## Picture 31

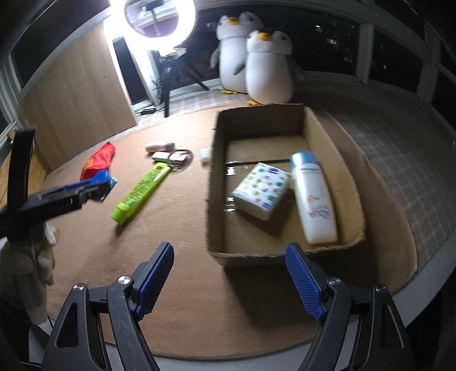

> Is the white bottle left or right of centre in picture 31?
right
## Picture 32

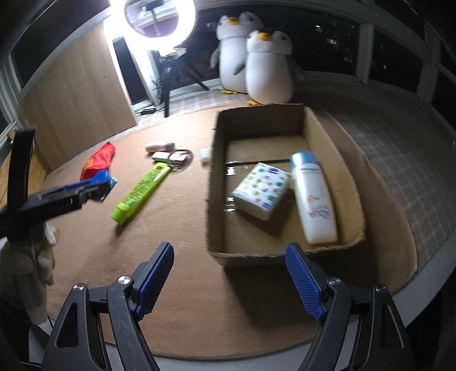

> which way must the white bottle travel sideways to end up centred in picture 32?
left
